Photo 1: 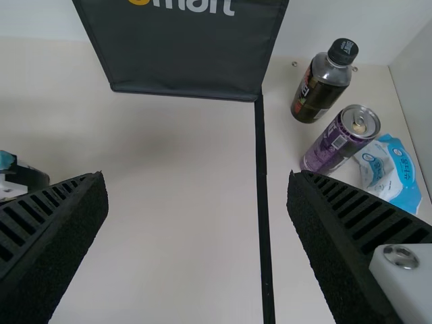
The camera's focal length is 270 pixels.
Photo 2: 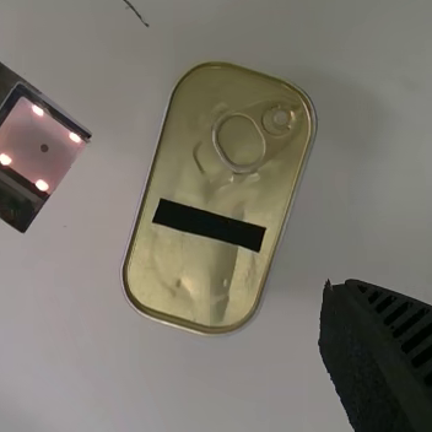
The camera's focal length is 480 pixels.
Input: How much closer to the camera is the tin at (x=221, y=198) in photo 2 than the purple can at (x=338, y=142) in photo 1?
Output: 18.5 centimetres
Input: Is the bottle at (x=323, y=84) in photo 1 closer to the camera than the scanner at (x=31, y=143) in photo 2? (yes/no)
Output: No
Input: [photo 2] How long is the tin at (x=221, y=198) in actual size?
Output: 10.0 centimetres
